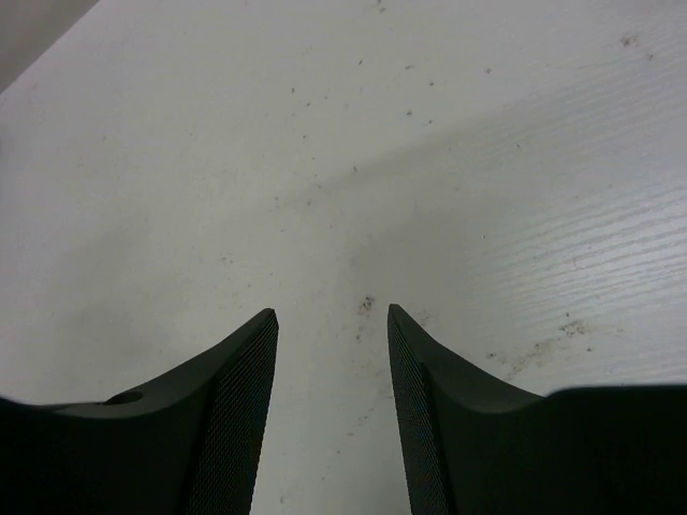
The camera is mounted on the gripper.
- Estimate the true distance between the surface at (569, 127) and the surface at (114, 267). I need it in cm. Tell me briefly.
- ~34.6cm
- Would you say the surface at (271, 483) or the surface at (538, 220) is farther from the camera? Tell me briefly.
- The surface at (271, 483).
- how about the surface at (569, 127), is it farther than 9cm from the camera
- yes
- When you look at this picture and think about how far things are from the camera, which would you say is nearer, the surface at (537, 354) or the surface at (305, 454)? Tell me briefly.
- The surface at (537, 354) is closer to the camera.
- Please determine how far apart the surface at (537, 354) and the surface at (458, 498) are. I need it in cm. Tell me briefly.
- I'd say 13.1cm.
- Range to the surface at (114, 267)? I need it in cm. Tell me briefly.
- The surface at (114, 267) sits about 35.4cm away.
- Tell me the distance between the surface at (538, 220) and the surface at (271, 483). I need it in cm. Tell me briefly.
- 19.6cm
